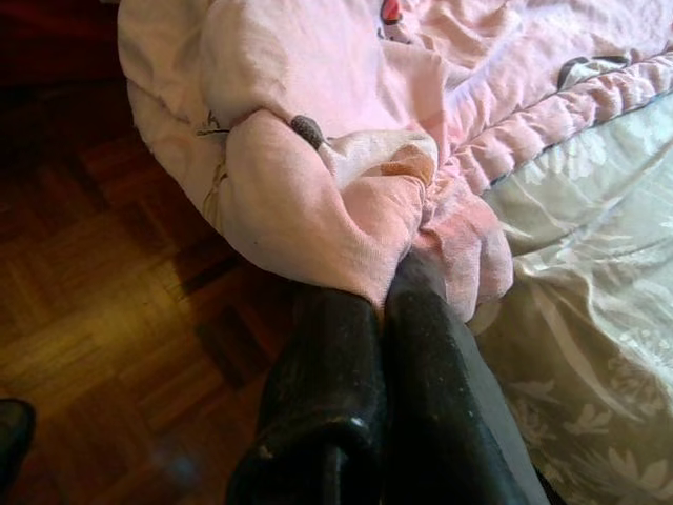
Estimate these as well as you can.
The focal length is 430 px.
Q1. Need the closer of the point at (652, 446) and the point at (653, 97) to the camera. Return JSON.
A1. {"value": "point at (652, 446)"}

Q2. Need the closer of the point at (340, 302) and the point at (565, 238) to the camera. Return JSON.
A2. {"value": "point at (340, 302)"}

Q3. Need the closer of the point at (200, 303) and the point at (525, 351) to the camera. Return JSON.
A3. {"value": "point at (525, 351)"}

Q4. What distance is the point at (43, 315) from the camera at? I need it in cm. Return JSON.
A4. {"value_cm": 68.8}

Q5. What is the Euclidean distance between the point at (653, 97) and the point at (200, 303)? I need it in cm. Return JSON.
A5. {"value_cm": 76.1}

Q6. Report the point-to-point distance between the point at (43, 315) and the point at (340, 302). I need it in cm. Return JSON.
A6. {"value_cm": 78.5}

